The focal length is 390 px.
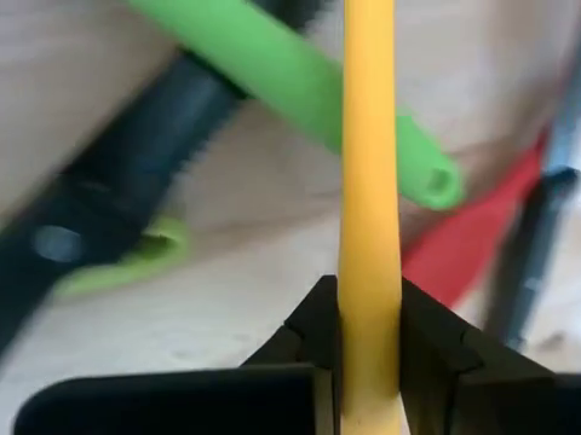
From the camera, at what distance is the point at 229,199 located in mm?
106

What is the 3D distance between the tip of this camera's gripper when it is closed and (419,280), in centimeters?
3.4

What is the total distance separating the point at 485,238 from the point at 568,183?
0.114 feet

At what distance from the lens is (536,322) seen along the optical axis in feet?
0.66

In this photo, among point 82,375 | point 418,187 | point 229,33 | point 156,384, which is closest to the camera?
point 156,384

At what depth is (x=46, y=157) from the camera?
87 millimetres

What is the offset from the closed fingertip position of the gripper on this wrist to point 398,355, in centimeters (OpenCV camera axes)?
(0.2, 0.8, -3.0)

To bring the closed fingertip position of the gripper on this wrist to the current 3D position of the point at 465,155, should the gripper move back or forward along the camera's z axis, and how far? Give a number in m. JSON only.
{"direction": "forward", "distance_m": 0.023}

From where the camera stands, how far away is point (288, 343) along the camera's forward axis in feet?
0.22

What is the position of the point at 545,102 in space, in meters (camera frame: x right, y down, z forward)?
(0.093, -0.042, 0.134)

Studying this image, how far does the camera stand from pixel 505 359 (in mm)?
59

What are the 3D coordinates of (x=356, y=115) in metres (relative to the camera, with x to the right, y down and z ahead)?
(0.013, -0.020, 0.078)

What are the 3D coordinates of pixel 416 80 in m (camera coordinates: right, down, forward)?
(0.037, -0.040, 0.112)

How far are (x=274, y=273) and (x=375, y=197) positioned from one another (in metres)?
0.06

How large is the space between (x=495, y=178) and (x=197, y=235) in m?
0.11

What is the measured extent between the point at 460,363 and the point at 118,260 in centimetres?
6.6

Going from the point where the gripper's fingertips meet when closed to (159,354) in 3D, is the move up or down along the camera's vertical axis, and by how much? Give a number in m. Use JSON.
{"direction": "down", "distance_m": 0.020}

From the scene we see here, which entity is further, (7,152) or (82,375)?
(82,375)

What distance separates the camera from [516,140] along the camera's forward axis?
137mm

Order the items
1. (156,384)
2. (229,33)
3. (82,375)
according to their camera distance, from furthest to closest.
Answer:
(82,375) > (229,33) > (156,384)

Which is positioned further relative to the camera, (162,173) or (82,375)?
(82,375)

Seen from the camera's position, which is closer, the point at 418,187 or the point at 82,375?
the point at 418,187

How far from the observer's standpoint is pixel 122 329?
0.364 ft

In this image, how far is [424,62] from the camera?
0.361 feet

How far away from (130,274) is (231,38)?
6.0 cm

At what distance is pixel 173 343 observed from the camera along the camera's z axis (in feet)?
0.39

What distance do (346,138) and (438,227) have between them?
0.06 meters
